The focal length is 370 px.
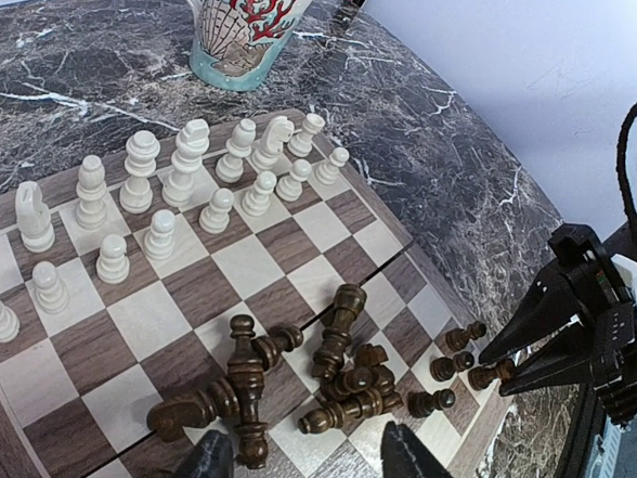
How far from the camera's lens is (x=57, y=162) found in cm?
19.6

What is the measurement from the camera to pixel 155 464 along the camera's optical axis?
4.83 inches

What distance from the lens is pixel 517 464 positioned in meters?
0.238

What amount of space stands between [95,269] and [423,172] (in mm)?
328

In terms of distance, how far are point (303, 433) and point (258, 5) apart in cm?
27.7

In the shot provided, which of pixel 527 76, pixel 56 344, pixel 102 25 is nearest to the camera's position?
pixel 56 344

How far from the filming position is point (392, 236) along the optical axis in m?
0.262

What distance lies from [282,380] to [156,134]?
0.191 metres

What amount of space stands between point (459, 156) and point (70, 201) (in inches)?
17.19

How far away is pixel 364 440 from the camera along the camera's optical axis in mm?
172

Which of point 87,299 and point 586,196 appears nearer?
point 87,299

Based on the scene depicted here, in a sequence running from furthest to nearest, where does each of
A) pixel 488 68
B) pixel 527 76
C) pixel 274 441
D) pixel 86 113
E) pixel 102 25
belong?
pixel 488 68 → pixel 527 76 → pixel 102 25 → pixel 86 113 → pixel 274 441

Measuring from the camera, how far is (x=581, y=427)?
0.990ft

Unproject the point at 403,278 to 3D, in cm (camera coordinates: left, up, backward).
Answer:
(-5.7, -2.6, -24.6)

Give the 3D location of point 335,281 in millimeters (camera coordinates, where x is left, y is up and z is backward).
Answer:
(-10, -25, -217)

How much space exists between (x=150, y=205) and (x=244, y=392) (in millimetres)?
111

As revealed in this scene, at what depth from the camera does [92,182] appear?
0.459ft

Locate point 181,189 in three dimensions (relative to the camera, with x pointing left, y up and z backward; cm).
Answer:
(7.1, 2.6, -18.5)

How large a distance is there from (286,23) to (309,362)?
0.249 metres

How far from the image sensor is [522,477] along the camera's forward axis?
0.234m

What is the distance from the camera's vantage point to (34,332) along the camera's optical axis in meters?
0.124

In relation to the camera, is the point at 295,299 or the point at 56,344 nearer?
the point at 56,344
